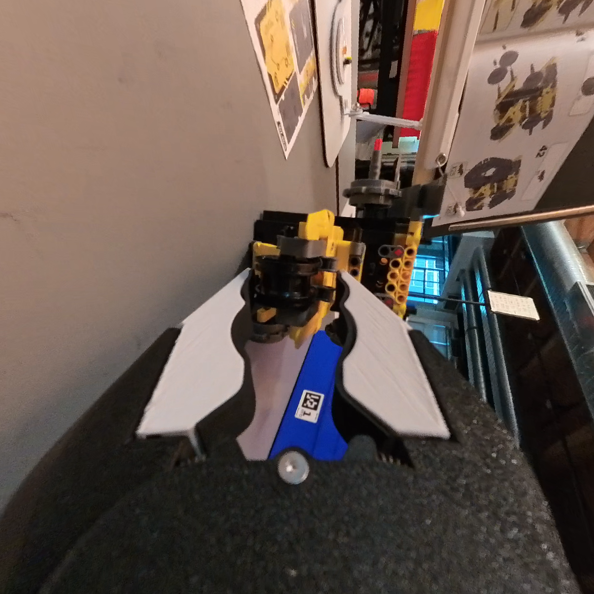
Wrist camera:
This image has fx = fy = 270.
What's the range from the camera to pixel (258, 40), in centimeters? About 18.1 cm.
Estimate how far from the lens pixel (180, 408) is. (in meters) 0.067 m from the camera.
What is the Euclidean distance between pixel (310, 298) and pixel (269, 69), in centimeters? Approximately 18.9 cm.
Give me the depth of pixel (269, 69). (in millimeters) Roughly 200 mm.
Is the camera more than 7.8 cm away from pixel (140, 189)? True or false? true
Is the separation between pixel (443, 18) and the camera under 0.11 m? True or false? false
